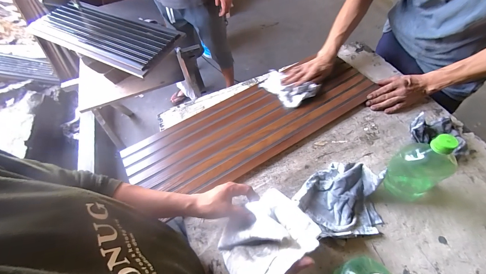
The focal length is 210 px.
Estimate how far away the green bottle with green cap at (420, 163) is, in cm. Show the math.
Endpoints: (387, 189), (457, 139)
Real size ≈ 17.7 cm
Size in pixels = √((457 - 387)² + (189 - 139)²) = 86 px
Depth = focal length × real size / size in pixels = 210 × 17.7 / 86 = 43.2 cm
